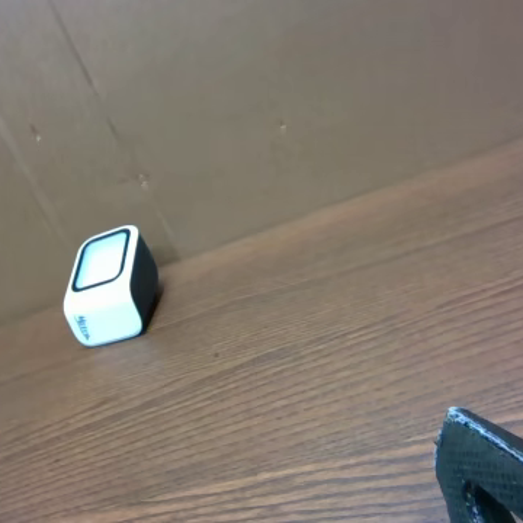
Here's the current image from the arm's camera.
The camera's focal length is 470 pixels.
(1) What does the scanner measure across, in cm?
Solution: The scanner measures 11.5 cm across.
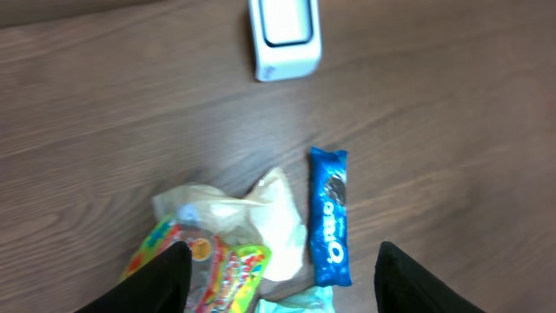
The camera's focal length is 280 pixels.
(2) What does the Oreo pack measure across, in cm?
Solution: The Oreo pack measures 5.3 cm across.
